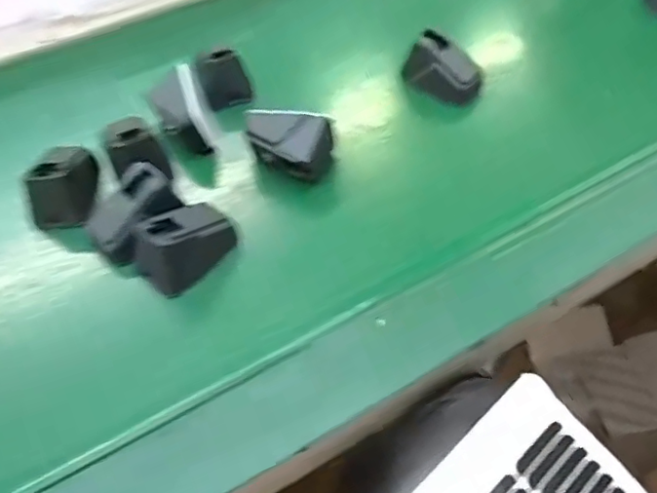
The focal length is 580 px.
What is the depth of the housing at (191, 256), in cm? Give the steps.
Edge pixels: (142, 277), (221, 212)
True size ~ 6.9 cm
Size in pixels = sqrt((221 - 142)**2 + (277 - 212)**2) = 102 px
Depth = focal length * true size / size in pixels = 580 * 6.9 / 102 = 39.2 cm
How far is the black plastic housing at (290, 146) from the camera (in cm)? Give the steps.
Edge pixels: (248, 139), (333, 139)
True size ~ 6.6 cm
Size in pixels = 333 - 248 = 85 px
Depth = focal length * true size / size in pixels = 580 * 6.6 / 85 = 45.0 cm
